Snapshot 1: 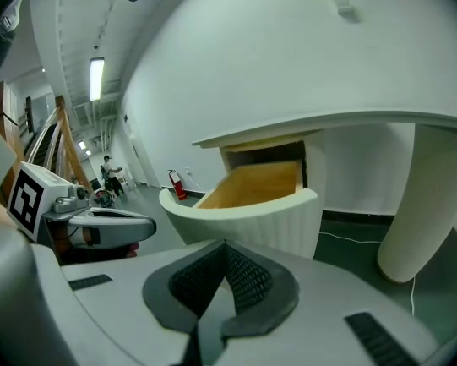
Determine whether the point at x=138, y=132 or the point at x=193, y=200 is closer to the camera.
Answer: the point at x=193, y=200
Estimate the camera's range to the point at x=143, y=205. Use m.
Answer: 2.09 m
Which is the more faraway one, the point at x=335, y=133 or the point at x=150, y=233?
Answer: the point at x=335, y=133
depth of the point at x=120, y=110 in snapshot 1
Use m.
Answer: 2.22 m
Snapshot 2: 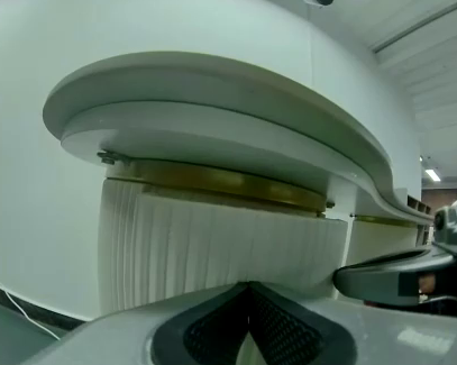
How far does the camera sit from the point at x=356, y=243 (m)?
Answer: 0.52 m
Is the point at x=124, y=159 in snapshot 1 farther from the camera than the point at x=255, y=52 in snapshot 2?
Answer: yes
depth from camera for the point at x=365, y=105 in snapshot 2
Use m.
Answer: 1.01 m
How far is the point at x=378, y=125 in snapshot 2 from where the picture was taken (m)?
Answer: 1.04 m
